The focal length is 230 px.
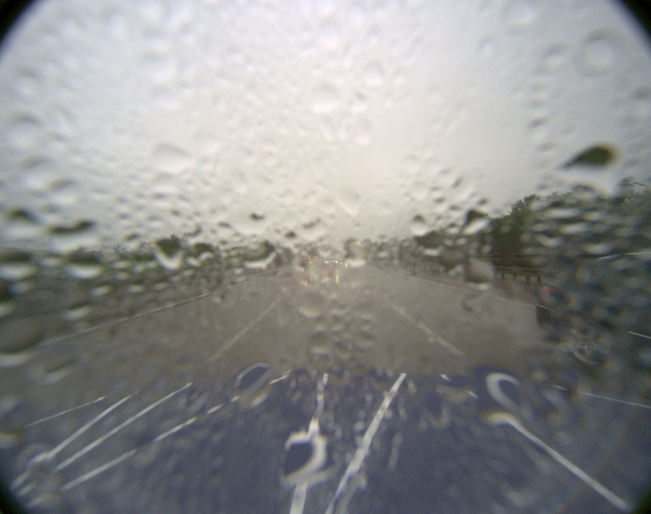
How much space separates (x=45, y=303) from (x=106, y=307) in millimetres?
1594

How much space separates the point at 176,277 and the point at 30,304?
7.11m

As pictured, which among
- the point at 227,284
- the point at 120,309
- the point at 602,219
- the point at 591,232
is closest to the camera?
the point at 120,309

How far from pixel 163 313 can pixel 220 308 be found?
1.71 meters

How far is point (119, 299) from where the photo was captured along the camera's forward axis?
1034 centimetres

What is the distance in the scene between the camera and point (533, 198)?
112 ft

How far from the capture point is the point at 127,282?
10.9m

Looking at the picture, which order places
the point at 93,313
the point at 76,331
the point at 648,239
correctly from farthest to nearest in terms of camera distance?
the point at 648,239 > the point at 93,313 > the point at 76,331

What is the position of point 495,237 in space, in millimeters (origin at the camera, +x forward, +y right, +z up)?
(39920, 29440, 3927)

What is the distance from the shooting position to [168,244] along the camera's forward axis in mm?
26996

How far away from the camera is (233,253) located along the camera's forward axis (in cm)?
3996

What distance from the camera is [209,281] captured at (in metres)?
18.1

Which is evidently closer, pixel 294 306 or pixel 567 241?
pixel 294 306

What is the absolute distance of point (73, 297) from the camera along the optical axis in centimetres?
869

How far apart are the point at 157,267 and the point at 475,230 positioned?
5479 cm

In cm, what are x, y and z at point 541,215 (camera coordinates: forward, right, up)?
(3247, 3051, 623)

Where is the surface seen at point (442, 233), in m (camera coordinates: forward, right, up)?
(59.59, 30.16, 6.76)

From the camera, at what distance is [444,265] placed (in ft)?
52.4

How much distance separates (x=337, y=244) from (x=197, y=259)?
3019cm

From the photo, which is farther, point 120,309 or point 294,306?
point 120,309

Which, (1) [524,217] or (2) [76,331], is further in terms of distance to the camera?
(1) [524,217]

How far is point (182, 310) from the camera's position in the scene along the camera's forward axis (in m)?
7.91

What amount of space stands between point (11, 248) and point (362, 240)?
67.6 metres
